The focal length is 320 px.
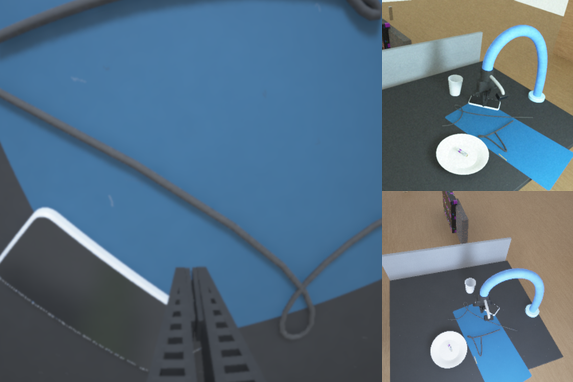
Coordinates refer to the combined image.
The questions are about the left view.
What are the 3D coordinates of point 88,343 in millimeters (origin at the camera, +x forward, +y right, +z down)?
(234, -83, 128)

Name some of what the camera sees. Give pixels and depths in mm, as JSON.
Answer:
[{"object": "phone", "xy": [85, 287], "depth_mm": 195}]

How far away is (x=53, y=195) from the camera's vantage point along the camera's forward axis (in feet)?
0.572

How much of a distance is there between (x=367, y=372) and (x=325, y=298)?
175 mm

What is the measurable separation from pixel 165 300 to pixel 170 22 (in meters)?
0.167

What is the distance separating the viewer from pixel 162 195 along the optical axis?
178 millimetres

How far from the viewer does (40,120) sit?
0.155 meters

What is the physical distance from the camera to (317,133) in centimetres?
16.6

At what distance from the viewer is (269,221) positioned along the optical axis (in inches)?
7.44

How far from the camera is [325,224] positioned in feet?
0.632

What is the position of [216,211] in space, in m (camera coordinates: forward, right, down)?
(0.182, 0.015, 0.012)

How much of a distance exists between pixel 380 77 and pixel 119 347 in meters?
0.257

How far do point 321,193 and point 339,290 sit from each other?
0.092 m

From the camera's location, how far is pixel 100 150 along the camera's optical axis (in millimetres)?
160

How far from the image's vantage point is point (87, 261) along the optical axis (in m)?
0.186
